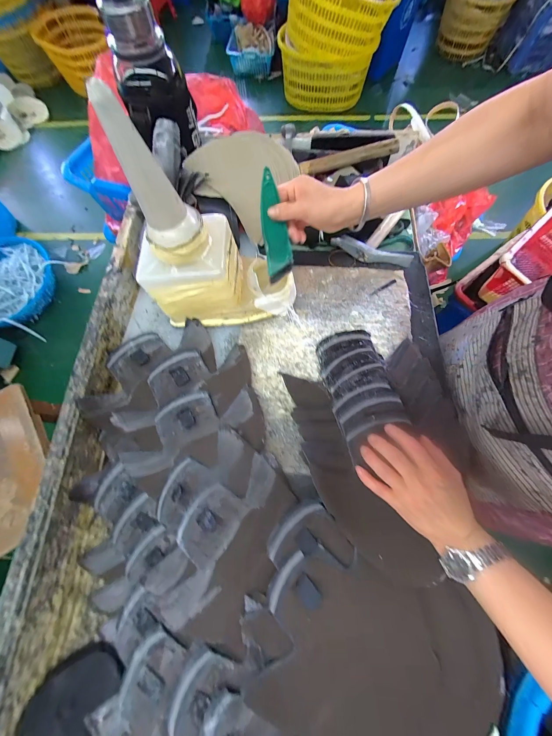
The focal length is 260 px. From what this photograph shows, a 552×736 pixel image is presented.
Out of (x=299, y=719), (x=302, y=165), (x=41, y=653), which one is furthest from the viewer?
(x=302, y=165)

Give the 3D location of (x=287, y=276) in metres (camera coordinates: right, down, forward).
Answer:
(0.018, -0.142, 0.403)

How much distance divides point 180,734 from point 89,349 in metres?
0.457

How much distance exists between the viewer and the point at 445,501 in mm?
278

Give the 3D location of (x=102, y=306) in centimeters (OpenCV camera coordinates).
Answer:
(-27.2, -9.7, 40.4)

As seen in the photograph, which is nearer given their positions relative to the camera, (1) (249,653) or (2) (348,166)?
(1) (249,653)

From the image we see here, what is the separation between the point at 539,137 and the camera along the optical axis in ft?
0.886

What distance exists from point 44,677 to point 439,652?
45.9 cm

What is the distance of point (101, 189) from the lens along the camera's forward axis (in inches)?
27.73

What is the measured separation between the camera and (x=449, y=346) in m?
0.457

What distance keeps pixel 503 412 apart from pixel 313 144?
0.588m

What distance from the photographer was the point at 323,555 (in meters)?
0.303

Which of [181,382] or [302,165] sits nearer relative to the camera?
[181,382]

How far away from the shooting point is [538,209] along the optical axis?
133.3cm

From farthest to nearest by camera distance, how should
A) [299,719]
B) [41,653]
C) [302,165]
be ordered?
[302,165], [41,653], [299,719]

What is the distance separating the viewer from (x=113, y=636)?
32.4cm

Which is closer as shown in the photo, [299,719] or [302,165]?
[299,719]

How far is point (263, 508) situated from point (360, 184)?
43.8 centimetres

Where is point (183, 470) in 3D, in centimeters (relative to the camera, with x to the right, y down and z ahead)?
(-12.8, 14.1, 35.6)

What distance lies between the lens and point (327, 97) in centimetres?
199.9

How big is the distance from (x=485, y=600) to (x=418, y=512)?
8.2 cm

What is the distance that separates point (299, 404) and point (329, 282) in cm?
22.6

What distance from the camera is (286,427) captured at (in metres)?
0.371
